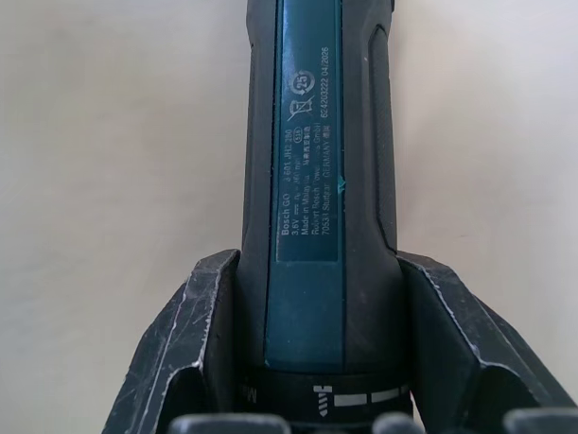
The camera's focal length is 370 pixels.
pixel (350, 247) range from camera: 7.3 centimetres
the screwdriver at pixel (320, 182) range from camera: 7.5 centimetres
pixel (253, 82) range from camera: 8.7 centimetres
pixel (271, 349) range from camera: 7.1 centimetres
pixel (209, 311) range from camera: 6.6 centimetres
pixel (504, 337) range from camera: 6.1 centimetres
